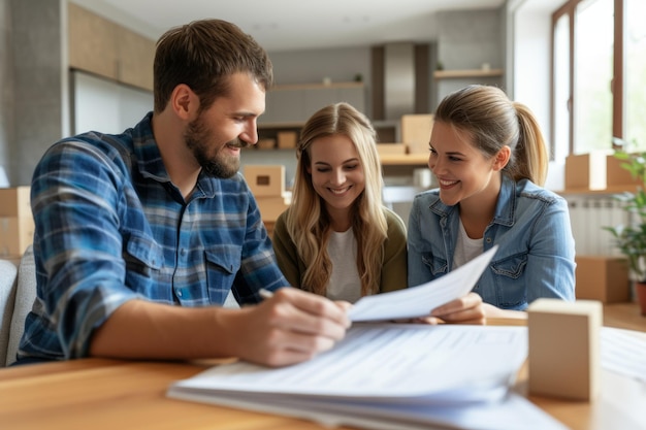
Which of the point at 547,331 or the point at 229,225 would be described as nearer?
the point at 547,331

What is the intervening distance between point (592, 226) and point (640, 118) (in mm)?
920

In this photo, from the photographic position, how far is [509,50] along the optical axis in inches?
252

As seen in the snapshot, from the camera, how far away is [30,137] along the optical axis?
588 cm

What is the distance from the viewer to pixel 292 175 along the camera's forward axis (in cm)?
844

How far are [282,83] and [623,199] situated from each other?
19.0 feet

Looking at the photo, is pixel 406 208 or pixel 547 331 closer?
pixel 547 331

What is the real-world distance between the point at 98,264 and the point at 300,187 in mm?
1125

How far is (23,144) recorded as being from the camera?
5.92 metres

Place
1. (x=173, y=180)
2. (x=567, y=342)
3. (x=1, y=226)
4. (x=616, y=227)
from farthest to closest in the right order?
1. (x=616, y=227)
2. (x=1, y=226)
3. (x=173, y=180)
4. (x=567, y=342)

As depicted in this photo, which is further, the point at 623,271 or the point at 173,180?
the point at 623,271

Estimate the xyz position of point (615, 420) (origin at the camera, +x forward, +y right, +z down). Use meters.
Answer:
(0.51, 0.24, 0.17)

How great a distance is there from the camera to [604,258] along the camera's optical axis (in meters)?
4.35

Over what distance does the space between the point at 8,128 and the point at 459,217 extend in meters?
5.44

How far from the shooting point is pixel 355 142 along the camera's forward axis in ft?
5.85

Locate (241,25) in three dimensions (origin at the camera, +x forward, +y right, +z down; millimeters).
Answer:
(7273, -955, -2239)

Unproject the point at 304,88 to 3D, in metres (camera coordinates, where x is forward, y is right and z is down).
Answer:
(8.28, -0.24, -1.70)

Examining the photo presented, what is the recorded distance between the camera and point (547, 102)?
246 inches

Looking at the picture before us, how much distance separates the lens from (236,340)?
2.06 ft

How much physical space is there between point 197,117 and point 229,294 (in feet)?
1.26

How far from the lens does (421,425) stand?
0.48m

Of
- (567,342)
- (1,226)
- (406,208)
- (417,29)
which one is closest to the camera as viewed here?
(567,342)

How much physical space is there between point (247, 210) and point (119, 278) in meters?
0.48
